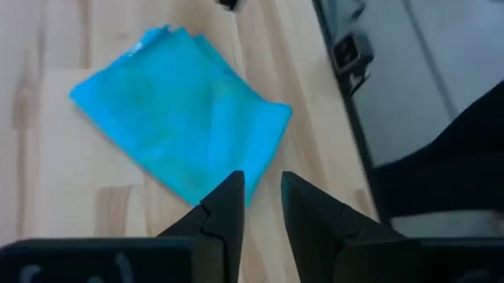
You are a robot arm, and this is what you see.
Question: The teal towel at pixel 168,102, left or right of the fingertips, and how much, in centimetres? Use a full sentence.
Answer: The left/right displacement of the teal towel at pixel 168,102 relative to the tool tip is 8.4 centimetres to the left.

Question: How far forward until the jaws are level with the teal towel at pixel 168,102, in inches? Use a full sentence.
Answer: In the pointing direction, the distance still to close between the jaws and the teal towel at pixel 168,102 is 7.0 inches.

